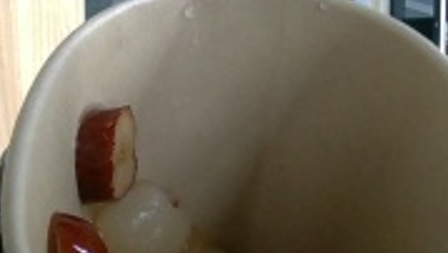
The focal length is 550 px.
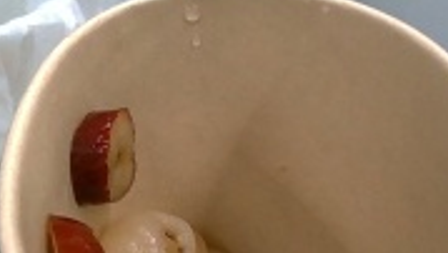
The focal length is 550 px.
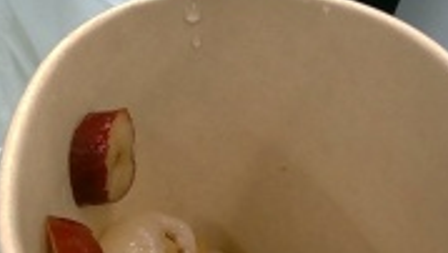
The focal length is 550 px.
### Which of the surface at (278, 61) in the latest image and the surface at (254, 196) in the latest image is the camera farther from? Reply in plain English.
The surface at (254, 196) in the latest image is deeper.

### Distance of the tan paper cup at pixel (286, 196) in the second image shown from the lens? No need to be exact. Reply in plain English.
Looks like 14 cm.

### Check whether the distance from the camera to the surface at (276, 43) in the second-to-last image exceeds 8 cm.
yes

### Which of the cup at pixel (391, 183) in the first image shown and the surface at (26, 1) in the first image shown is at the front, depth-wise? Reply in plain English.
The cup at pixel (391, 183) in the first image shown, I think.

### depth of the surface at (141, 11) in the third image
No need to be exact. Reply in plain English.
It's 10 cm away.

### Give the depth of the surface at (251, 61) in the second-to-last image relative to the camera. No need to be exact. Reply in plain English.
Maybe 12 cm.

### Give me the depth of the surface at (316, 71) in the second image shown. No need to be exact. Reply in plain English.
Roughly 11 cm from the viewpoint.

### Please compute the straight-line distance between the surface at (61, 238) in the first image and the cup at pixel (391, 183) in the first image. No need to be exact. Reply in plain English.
Around 6 cm, point to point.

